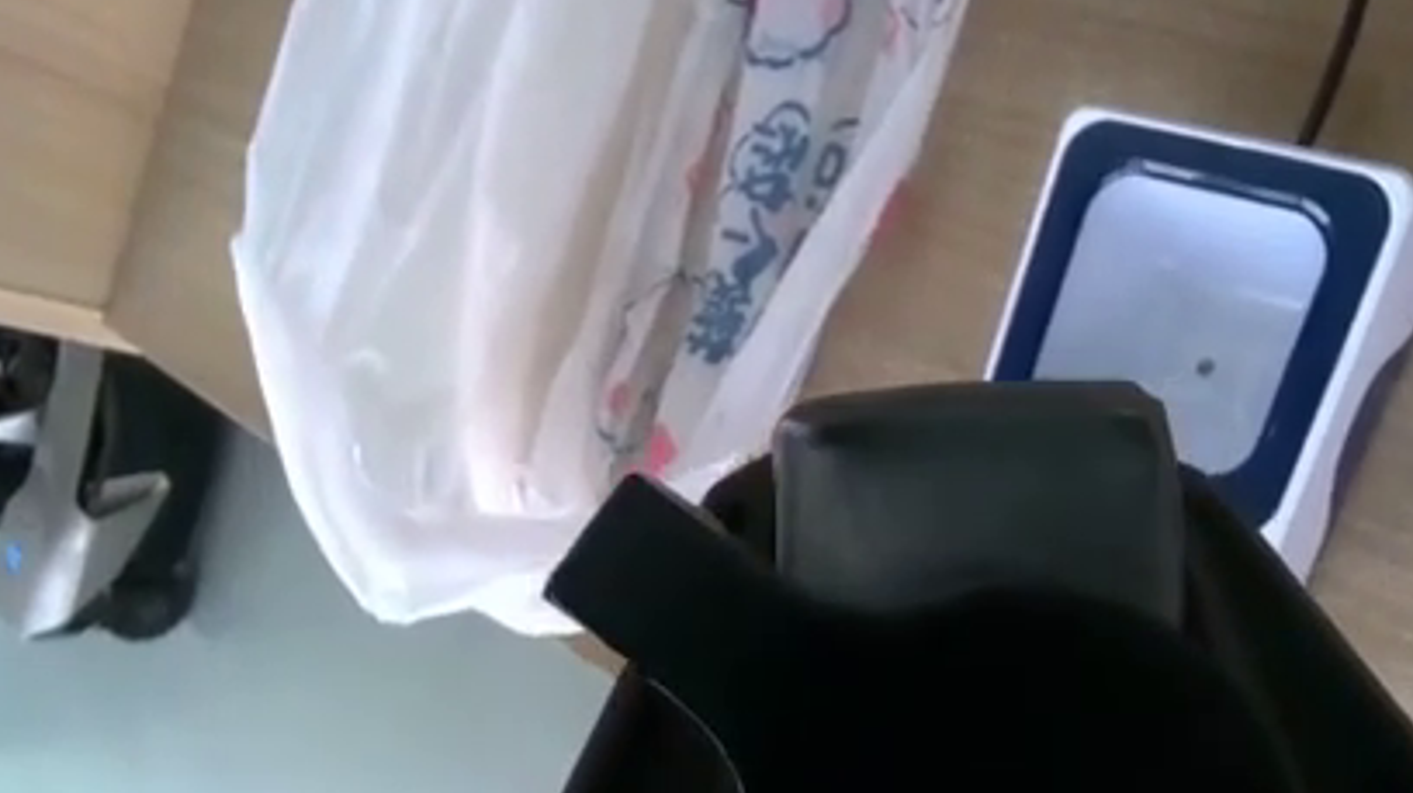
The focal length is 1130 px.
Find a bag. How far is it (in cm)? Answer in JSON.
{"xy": [587, 143], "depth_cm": 44.2}
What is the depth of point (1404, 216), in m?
0.258
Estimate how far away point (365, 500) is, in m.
0.362
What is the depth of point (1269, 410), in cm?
27.5
